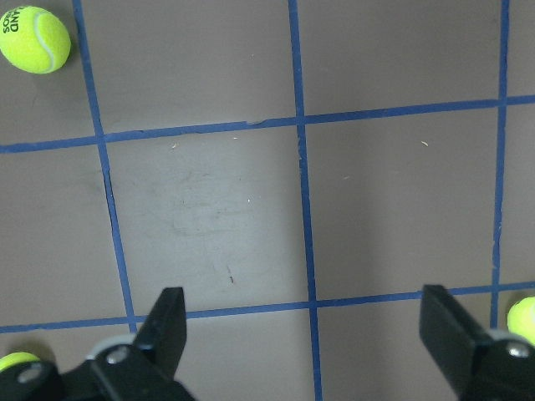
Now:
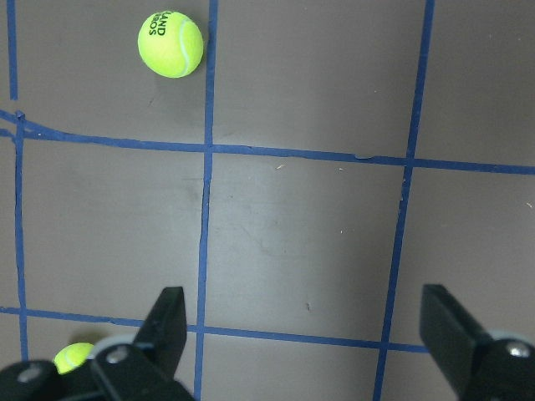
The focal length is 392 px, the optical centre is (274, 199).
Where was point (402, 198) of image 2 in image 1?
[300, 157]
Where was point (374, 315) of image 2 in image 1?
[297, 276]
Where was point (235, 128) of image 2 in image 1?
[122, 114]
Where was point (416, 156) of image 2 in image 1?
[306, 113]
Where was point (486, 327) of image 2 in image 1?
[407, 270]
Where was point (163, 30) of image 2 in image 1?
[16, 26]
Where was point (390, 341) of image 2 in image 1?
[318, 299]
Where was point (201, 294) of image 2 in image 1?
[124, 285]
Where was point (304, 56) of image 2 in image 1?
[176, 31]
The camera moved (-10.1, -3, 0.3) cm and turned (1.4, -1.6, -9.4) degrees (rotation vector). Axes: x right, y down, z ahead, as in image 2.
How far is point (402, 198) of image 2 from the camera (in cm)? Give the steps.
In image 1: (300, 157)
Lens distortion: small
With the camera's turn undone = (300, 157) rotated by (-1.4, 1.6, 9.4) degrees = (317, 172)
Disparity in x = 317 - 402 = -85 px
Pixels from centre = 317 - 274 = 43 px
Depth = (focal length × move right - pixels from centre × move ahead) / disparity = (392 × (-10.1) - 43 × 0.3) / (-85) = (-3959.2 - 12.9) / (-85) = -3972.1 / (-85) = 46.7 cm
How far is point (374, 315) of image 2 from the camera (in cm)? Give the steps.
In image 1: (297, 276)
Lens distortion: small
With the camera's turn undone = (297, 276) rotated by (-1.4, 1.6, 9.4) degrees = (294, 290)
Disparity in x = 294 - 374 = -80 px
Pixels from centre = 294 - 274 = 20 px
Depth = (focal length × move right - pixels from centre × move ahead) / disparity = (392 × (-10.1) - 20 × 0.3) / (-80) = (-3959.2 - 6) / (-80) = -3965.2 / (-80) = 49.6 cm
